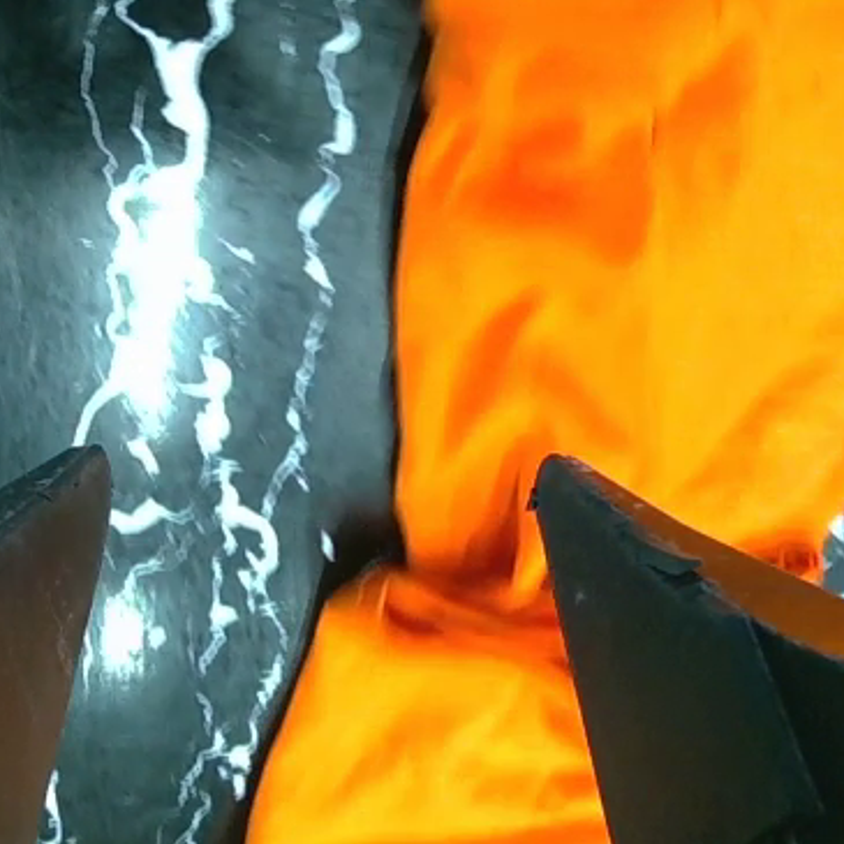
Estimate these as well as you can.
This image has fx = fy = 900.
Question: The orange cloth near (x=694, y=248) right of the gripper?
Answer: yes

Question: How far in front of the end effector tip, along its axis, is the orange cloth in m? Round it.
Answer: 0.11 meters

